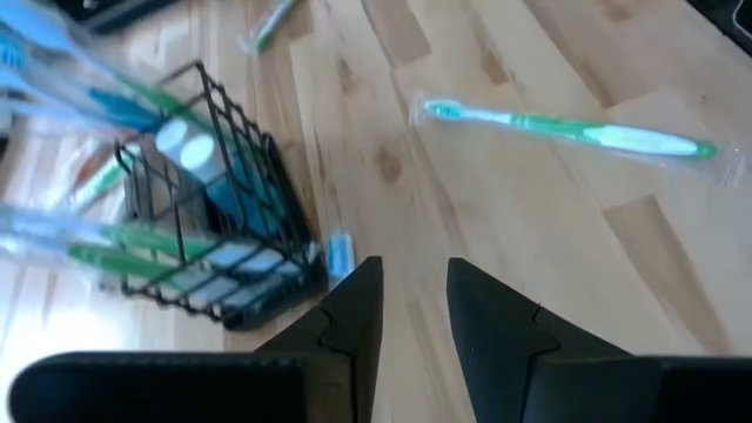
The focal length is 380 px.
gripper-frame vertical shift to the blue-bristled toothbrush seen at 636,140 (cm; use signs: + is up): 1.8
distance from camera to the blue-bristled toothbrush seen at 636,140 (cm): 24.3
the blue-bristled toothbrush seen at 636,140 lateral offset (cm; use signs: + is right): 15.5
